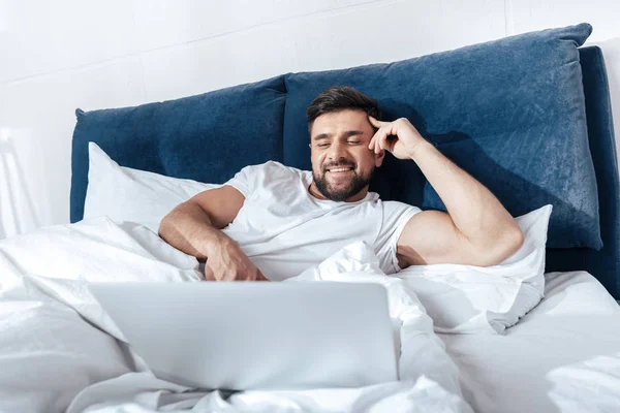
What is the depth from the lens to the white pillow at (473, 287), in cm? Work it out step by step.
Edge pixels: (395, 276), (552, 205)
Real size parallel to the image plane ≈ 40.1 cm
Apparent size = sqrt((552 - 395)^2 + (276 - 205)^2) = 172 px
Focal length ≈ 580 px
Depth = focal length * real size / apparent size = 580 * 40.1 / 172 = 135.2 cm
